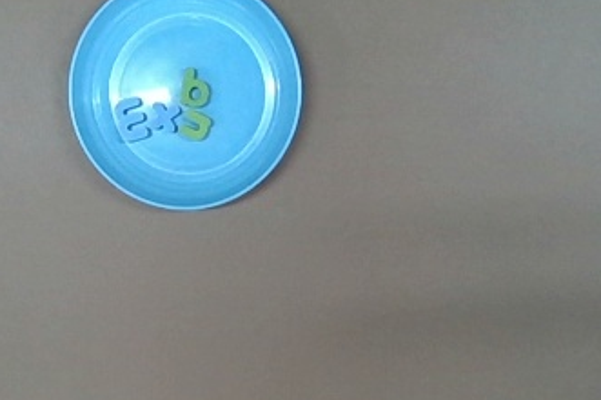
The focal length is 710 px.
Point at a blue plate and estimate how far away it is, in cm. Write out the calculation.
Pixel: (186, 77)
Edges: (69, 90), (300, 90)
Apparent span = 300 − 69 = 231 px
Real span ≈ 19.8 cm
Depth = focal length × real span / apparent span = 710 × 19.8 / 231 = 60.9 cm
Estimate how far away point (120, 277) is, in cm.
64.9
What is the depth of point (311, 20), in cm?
61.2
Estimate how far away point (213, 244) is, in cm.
64.2
